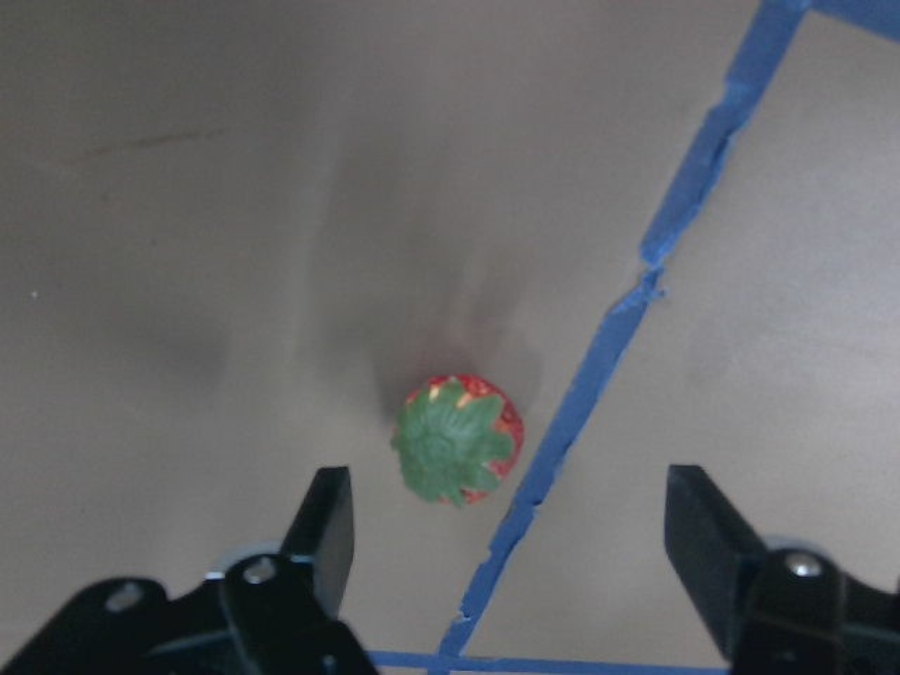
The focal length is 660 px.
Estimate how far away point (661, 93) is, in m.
0.131
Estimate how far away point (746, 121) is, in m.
0.136
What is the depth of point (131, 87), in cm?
12.0
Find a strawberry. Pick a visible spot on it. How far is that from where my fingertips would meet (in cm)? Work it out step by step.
Where the fingertips would meet: at (508, 495), depth ≈ 15.9 cm
Strawberry: at (457, 439), depth ≈ 14.7 cm
Ahead = object depth − fingertip depth = 14.7 − 15.9 = -1.2 cm
Right of the fingertips ≈ -1.2 cm
Down from the fingertips ≈ -1.6 cm
Total distance = √(ahead² + right² + down²) = √((-1.2)² + (-1.2)² + (-1.6)²) = 2.3 cm
